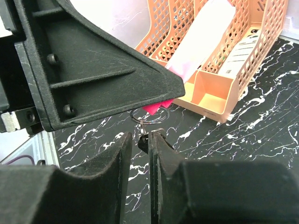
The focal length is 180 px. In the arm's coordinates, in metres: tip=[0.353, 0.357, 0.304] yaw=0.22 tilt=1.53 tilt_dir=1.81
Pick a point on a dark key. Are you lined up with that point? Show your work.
Dark key: at (143, 141)
Where the gripper would land, going straight down: (139, 134)
Gap right in the picture: about 0.000 m
Gap up in the picture: about -0.003 m
Picture right, in the arm's axes = (cos(yaw), sin(yaw)) = (cos(0.22), sin(0.22)) = (0.976, 0.218)
Picture up, in the arm's axes = (-sin(yaw), cos(yaw)) = (-0.218, 0.976)
Move = gap right * picture right + gap up * picture up = 0.000 * (0.976, 0.218) + (-0.003) * (-0.218, 0.976) = (0.001, -0.003) m
Target = tip + move = (0.353, 0.357) + (0.001, -0.003) = (0.354, 0.354) m
Distance to move = sqrt(0.001^2 + (-0.003)^2) = 0.003 m
Lined up (within 0.02 m)? 0.003 < 0.02, so yes
